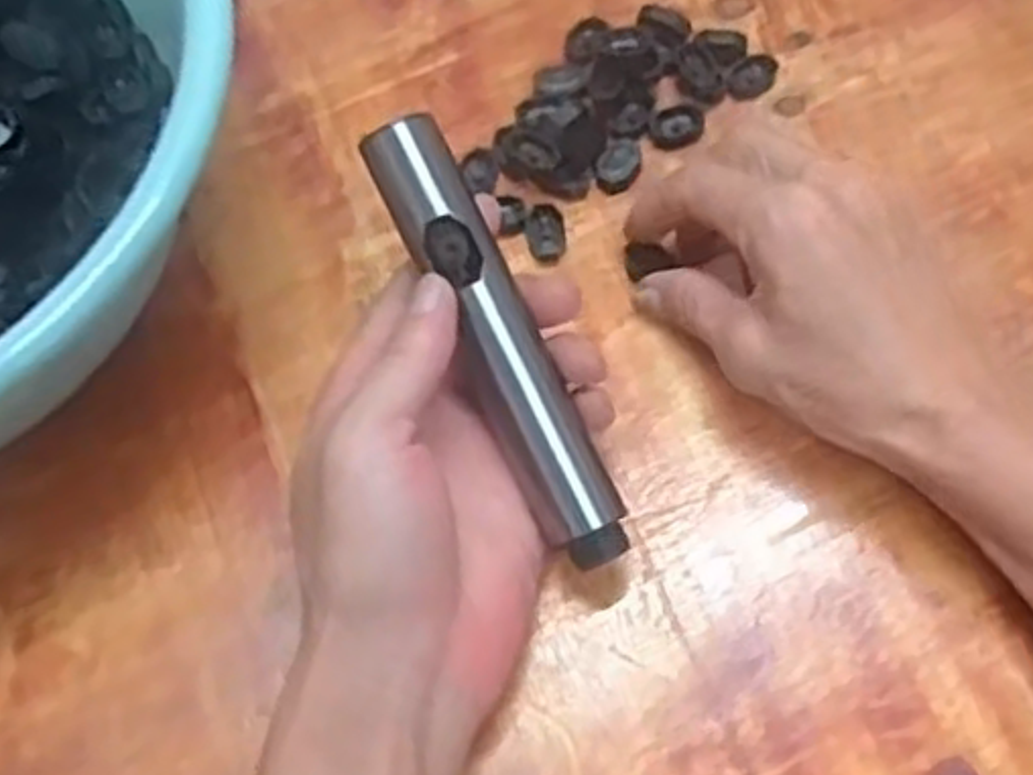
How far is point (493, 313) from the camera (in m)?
0.379
